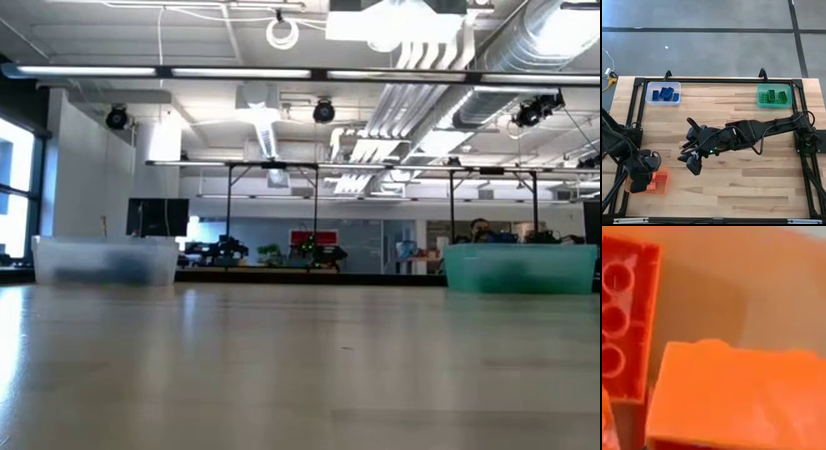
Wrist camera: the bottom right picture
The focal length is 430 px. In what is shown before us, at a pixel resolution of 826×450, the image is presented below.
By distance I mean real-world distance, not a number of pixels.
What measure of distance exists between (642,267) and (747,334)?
0.077 meters

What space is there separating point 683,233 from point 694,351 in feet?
0.474

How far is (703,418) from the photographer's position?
0.065 m

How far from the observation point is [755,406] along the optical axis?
0.220ft

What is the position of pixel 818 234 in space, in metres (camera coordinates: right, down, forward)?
(0.055, -0.054, 0.241)

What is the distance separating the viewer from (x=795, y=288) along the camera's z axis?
0.239m

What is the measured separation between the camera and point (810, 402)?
0.068 meters

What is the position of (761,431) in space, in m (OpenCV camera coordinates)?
(0.007, 0.014, 0.064)

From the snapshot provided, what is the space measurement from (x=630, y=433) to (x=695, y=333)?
2.37 inches

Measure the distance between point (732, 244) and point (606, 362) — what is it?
0.299 feet

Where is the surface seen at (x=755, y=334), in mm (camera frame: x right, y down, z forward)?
(22, -1, 230)

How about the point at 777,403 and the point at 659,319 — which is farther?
the point at 659,319

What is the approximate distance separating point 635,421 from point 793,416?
0.131 meters

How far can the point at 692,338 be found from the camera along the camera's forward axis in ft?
0.706

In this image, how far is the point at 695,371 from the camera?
2.81 inches

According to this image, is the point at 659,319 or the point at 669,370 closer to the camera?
the point at 669,370

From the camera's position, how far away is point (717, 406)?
0.219 feet

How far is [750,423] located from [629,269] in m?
0.119

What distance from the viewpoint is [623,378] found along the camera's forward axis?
0.172 meters

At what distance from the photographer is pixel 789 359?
74 millimetres
